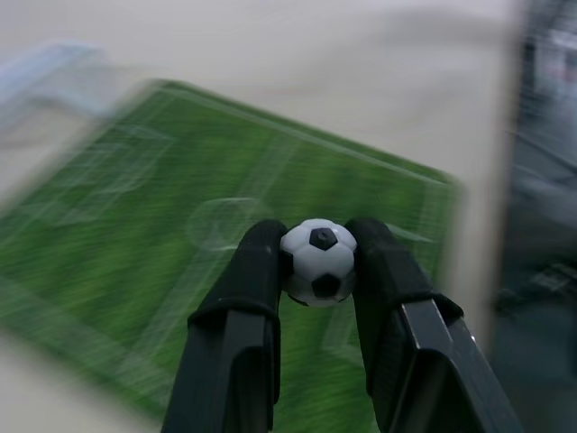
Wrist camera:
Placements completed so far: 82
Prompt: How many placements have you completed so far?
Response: 82 placements

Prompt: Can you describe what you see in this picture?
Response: Two black gripper fingers hold a small black and white soccer ball above a green mat marked like a soccer field, with a blurred pale surface around it.

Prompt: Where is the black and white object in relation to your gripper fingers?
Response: Between the two fingers

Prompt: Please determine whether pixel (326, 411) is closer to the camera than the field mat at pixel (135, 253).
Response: Yes

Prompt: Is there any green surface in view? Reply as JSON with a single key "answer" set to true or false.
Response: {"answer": true}

